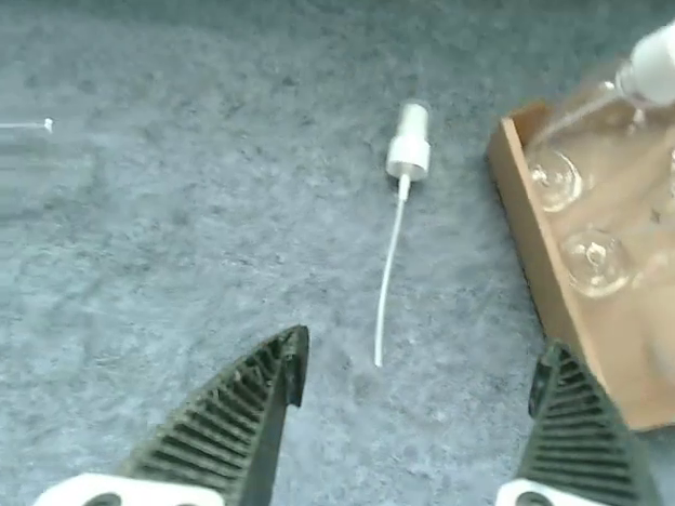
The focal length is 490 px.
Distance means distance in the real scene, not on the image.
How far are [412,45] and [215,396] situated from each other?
0.872 feet

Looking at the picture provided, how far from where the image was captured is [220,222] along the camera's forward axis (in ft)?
0.930

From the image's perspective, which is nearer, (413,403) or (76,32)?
(413,403)

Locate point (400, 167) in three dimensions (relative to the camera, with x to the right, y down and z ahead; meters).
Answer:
(0.035, -0.047, 0.267)

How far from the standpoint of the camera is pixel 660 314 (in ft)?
0.850

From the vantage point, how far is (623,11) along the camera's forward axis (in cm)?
29.9

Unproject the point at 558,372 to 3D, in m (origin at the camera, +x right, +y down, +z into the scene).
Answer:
(0.049, 0.026, 0.107)

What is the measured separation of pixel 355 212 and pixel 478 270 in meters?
0.077

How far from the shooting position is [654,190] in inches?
10.73

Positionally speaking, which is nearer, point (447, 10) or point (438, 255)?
point (438, 255)

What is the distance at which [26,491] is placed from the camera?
254mm

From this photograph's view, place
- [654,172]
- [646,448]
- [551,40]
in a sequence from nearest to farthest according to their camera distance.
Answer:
[646,448]
[654,172]
[551,40]

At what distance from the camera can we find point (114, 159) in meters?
0.295

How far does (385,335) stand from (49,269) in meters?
0.193

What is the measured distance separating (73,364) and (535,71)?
1.032 ft

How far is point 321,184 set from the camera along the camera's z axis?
0.936 ft

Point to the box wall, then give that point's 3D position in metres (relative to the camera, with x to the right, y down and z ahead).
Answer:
(532, 263), at (0.102, 0.005, 0.252)

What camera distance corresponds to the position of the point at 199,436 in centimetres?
9.1
